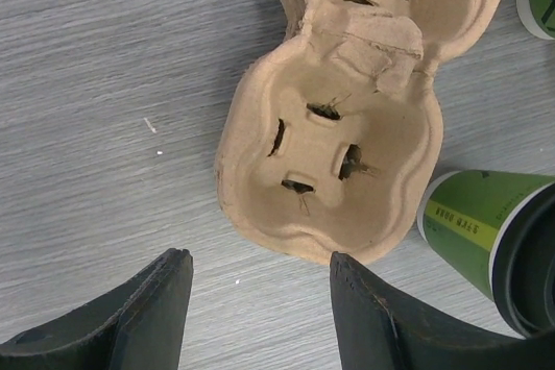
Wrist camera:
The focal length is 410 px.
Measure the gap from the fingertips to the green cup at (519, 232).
The Euclidean distance from the gripper fingertips to the green cup at (519, 232) is 5.1 inches.
